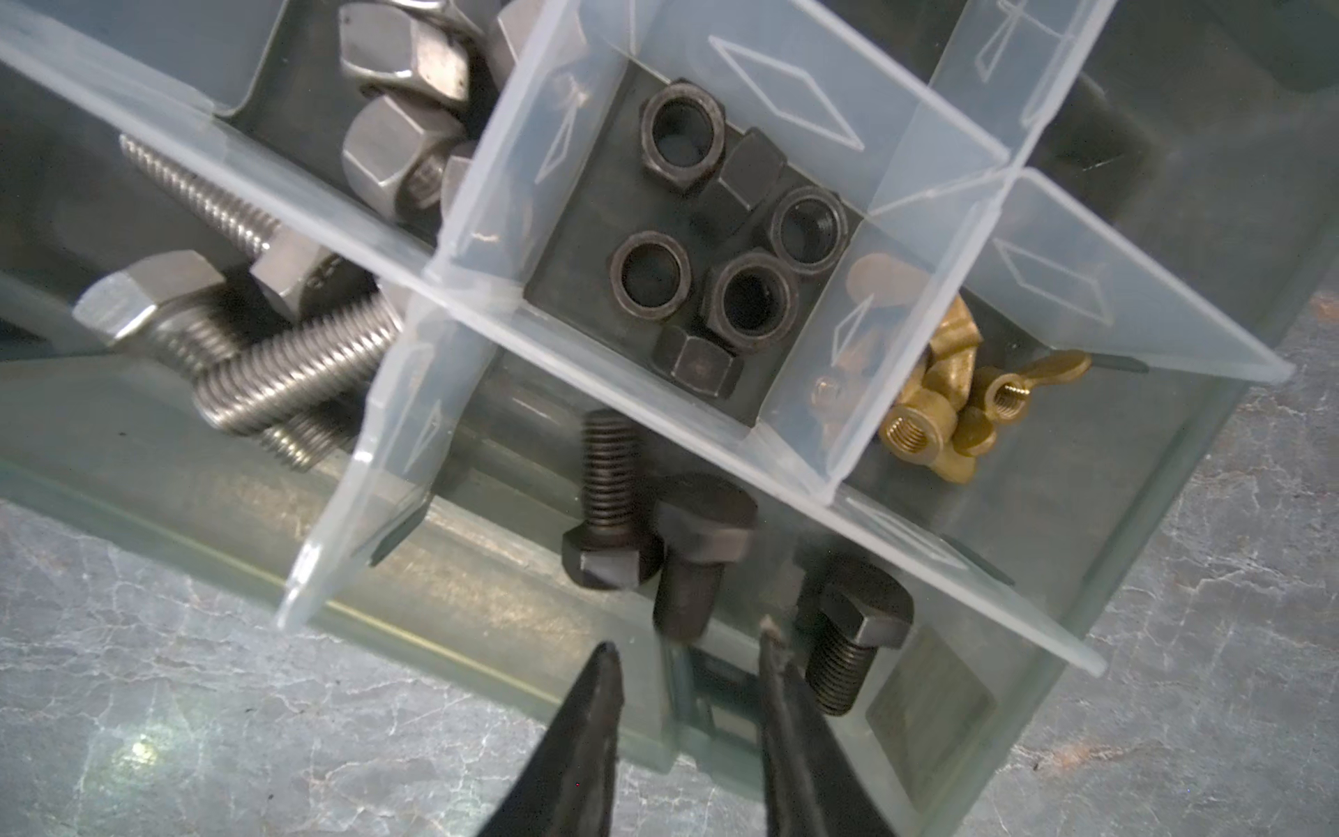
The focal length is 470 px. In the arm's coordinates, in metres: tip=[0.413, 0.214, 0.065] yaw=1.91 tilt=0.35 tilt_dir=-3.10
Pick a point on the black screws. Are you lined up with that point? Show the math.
Black screws: pixel (617, 521)
Spot straight below the gripper: (687, 608)
Error right in the image ≈ -0.017 m
Error up in the image ≈ 0.020 m
Image right, in the arm's axes = (cos(yaw), sin(yaw)) = (cos(1.91), sin(1.91)) = (-0.333, 0.943)
Image up, in the arm's axes = (-sin(yaw), cos(yaw)) = (-0.943, -0.333)
Move = error right * image right + error up * image up = -0.017 * (-0.333, 0.943) + 0.020 * (-0.943, -0.333) = (-0.013, -0.023) m
Goal = tip + move = (0.413, 0.214) + (-0.013, -0.023) = (0.400, 0.191) m
Distance to move = sqrt((-0.013)^2 + (-0.023)^2) = 0.026 m
Lined up (within 0.02 m)? 0.026 >= 0.02, so no
